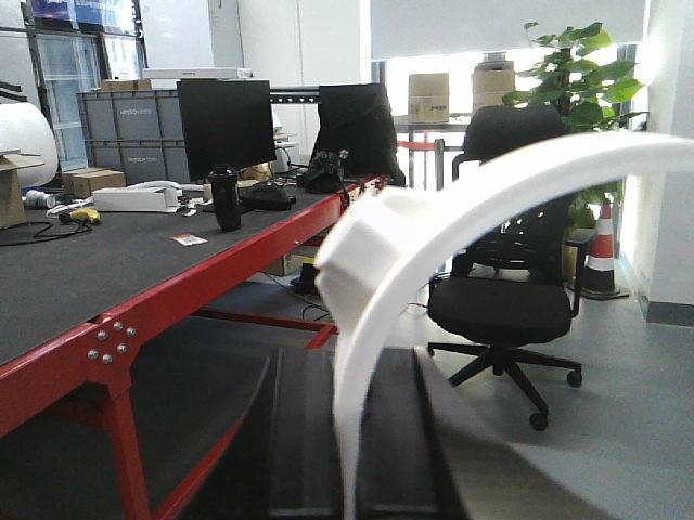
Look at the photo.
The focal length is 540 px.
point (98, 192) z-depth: 2.0 m
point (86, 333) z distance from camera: 1.0 m
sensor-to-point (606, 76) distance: 2.8 m
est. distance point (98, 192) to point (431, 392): 2.1 m
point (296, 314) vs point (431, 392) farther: point (296, 314)
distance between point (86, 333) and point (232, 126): 1.1 m
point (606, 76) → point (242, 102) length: 2.0 m
